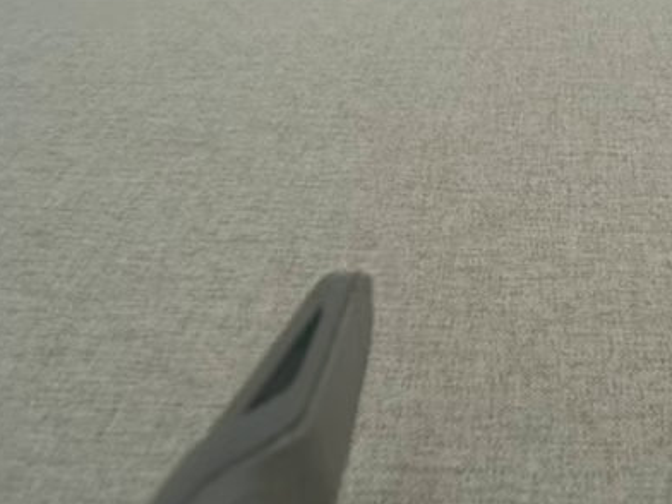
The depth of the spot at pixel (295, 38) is 290 mm.
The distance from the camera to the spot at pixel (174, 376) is 171 mm.
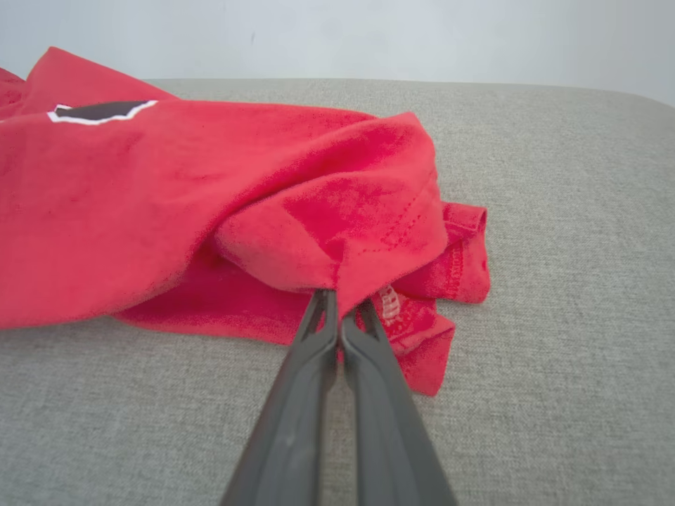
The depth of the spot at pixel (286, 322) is 132 mm.
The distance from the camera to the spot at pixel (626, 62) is 466 mm.
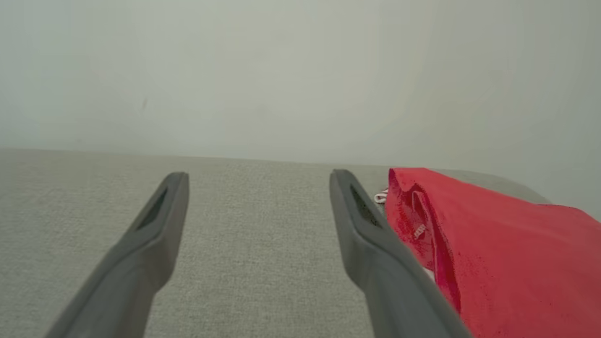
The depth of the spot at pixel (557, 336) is 193 mm.
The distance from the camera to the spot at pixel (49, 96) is 512 mm.
